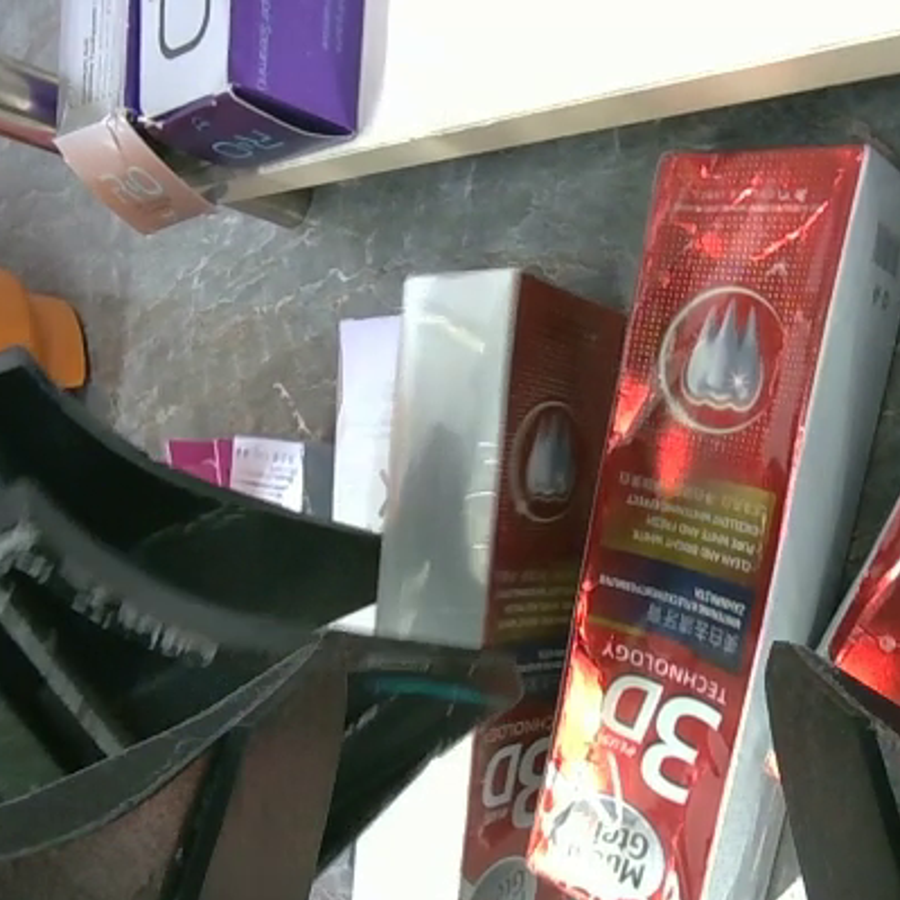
Would the centre of the photo get closer to the purple box @ <246, 80> if the purple box @ <246, 80> were nudged slightly rightward?
Yes
If the photo were mistakenly rotated 180 degrees and then flipped top-to-bottom, which side of centre would the red toothpaste box @ <779, 249> be on, right or left?
Left
Which half of the photo, right or left, would you crop off to keep the red toothpaste box @ <779, 249>?
Left
